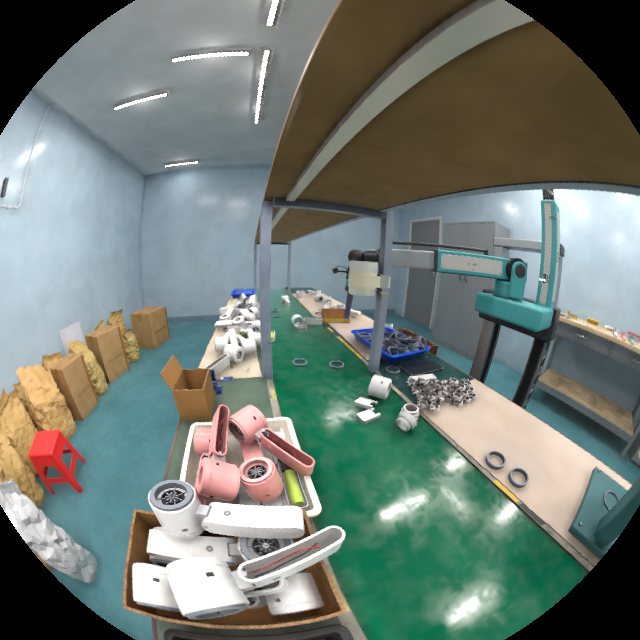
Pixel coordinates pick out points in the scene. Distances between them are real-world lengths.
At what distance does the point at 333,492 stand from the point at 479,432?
366mm

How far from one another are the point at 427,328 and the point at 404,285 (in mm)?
1118

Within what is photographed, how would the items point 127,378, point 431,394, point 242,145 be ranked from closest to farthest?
point 431,394, point 127,378, point 242,145

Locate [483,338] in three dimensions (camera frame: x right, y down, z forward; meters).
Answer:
(0.955, 0.108, 1.055)

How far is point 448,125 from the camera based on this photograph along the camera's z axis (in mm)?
130

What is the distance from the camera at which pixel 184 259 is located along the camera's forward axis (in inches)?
128.52

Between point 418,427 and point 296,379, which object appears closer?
point 418,427

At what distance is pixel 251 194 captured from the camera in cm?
330.7

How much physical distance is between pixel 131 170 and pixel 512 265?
4.587 meters

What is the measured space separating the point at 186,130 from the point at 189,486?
128.42 inches

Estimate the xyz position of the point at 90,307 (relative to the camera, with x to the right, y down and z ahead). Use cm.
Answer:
(-278.4, -15.2, 166.5)

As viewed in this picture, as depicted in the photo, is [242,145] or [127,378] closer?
[127,378]

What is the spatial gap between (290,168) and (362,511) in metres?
0.553

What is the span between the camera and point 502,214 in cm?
206.6

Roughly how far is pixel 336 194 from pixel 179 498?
58.2 cm

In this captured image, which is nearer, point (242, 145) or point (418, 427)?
point (418, 427)

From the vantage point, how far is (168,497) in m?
0.142

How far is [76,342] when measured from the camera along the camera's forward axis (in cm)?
126.2

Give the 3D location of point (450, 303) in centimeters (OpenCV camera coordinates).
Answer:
(184.7, -23.3, 277.5)

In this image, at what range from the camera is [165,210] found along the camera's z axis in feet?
9.500

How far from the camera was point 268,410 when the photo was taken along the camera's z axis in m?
0.491

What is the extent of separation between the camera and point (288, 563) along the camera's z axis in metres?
0.115

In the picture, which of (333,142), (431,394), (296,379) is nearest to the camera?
(333,142)
